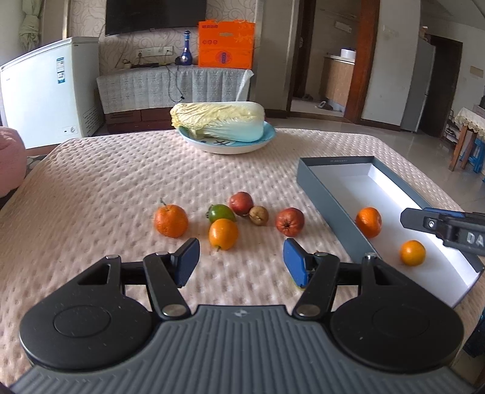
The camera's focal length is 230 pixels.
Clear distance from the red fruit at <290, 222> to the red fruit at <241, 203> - 0.03 metres
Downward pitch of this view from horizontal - 37 deg
